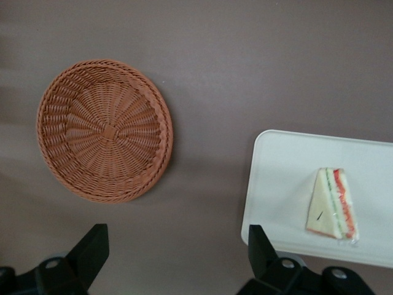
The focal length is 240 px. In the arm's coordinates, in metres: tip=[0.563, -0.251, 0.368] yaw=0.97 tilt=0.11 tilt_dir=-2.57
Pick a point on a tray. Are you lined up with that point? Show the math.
Tray: at (276, 178)
Where the gripper would land: (208, 154)
Offset right in the image ~ 0.147 m
Offset up in the image ~ -0.053 m
Image right, in the arm's axes = (cos(yaw), sin(yaw)) = (cos(0.97), sin(0.97)) = (0.565, 0.825)
Image up, in the arm's axes = (-sin(yaw), cos(yaw)) = (-0.825, 0.565)
Move = offset right * image right + offset up * image up = 0.147 * (0.565, 0.825) + (-0.053) * (-0.825, 0.565) = (0.127, 0.091) m
New position = tip + move = (0.563, -0.251) + (0.127, 0.091) = (0.690, -0.160) m
Length of the move = sqrt(0.127**2 + 0.091**2) = 0.156 m
Lined up (within 0.02 m)? 0.156 >= 0.02, so no
